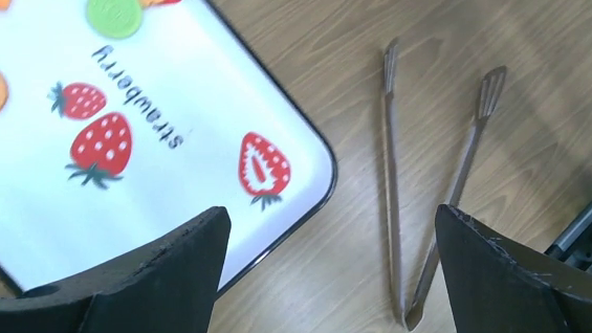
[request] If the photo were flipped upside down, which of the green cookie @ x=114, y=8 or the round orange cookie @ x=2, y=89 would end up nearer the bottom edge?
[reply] the green cookie
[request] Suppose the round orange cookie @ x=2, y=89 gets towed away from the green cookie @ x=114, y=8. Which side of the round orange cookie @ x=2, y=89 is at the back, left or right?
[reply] right
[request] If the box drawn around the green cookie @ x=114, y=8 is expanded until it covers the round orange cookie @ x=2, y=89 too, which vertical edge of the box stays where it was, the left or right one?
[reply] right
